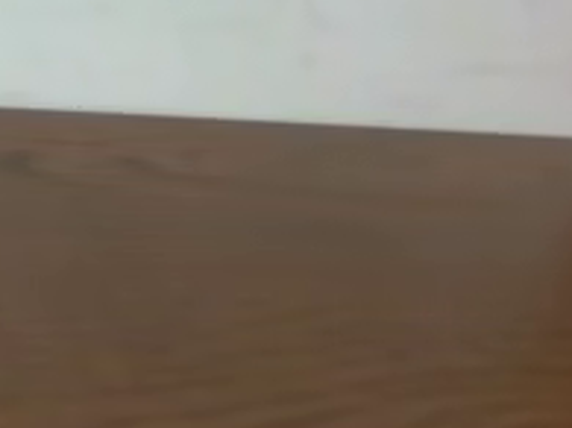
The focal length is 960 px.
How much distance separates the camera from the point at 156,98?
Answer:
23.6 in
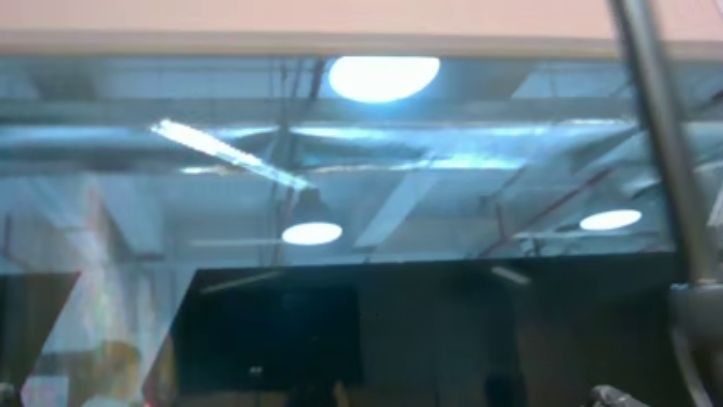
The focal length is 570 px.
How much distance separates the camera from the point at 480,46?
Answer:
37.7 in
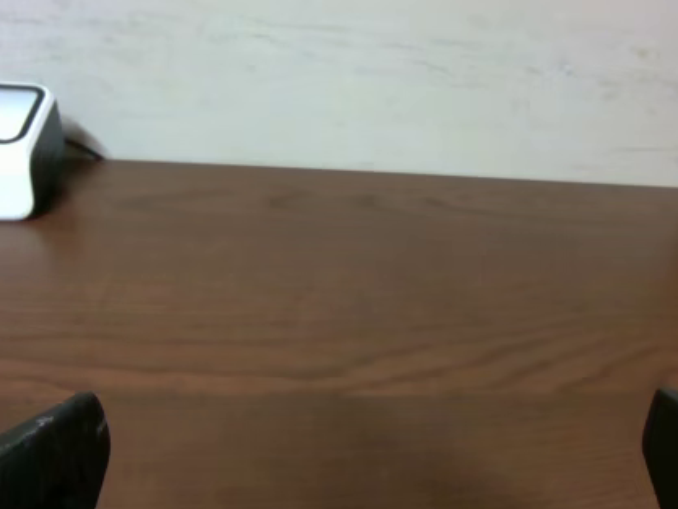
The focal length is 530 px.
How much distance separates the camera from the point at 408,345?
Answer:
13.6 in
